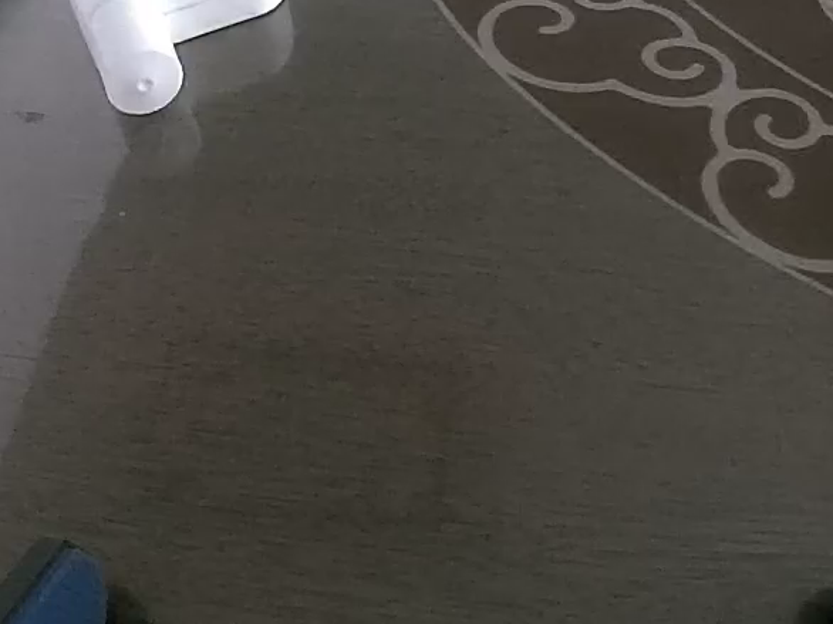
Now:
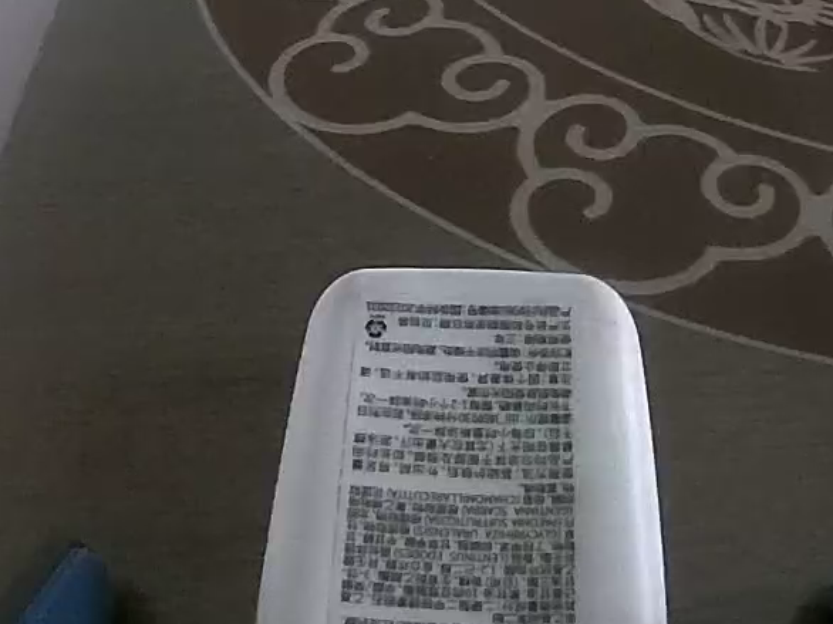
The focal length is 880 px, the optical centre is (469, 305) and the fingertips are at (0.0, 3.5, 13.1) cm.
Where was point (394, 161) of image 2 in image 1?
[596, 119]
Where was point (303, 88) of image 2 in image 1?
[511, 43]
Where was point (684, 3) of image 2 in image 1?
out of view
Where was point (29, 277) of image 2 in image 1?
[227, 181]
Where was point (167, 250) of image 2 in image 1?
[371, 173]
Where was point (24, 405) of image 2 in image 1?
[212, 299]
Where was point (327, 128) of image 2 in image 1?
[534, 81]
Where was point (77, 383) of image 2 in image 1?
[270, 283]
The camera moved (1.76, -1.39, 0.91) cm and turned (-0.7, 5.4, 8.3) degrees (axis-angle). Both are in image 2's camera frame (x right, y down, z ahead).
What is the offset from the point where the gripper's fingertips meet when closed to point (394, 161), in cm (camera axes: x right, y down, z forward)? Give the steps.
Match in image 1: (596, 119)
Lens distortion: small
With the camera's turn undone = (596, 119) rotated by (0.7, -5.4, -8.3) degrees = (484, 99)
Disparity in x = 484 - 394 = 90 px
Pixels from centre = 484 - 469 = 15 px
Depth = (focal length × move right - pixels from centre × move ahead) / disparity = (880 × 1.76 - 15 × 0.91) / 90 = (1548.8 - 13.65) / 90 = 1535.15 / 90 = 17.1 cm
Right of the camera = (x - centre x) × depth / focal length = (394 - 469) × 17.1 / 880 = -1.5 cm
Down from the camera = (y - centre y) × depth / focal length = (161 - 305) × 17.1 / 880 = -2.8 cm
Offset = (right, down, depth) - fingertips = (-1.5, -2.8, 17.1) - (0.0, 3.5, 13.1) = (-1.5, -6.3, 4.0) cm
Would closing now pinch that exact spot? no
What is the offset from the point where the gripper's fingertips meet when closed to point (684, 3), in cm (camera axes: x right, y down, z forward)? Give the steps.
Match in image 1: out of view, so can't triangulate
Estimated depth ≈ 19.4 cm
Right of the camera ≈ 5.1 cm
Down from the camera ≈ -7.1 cm
Offset = (right, down, depth) - fingertips = (5.1, -7.1, 19.4) - (0.0, 3.5, 13.1) = (5.1, -10.6, 6.3) cm
Would closing now pinch that exact spot? no
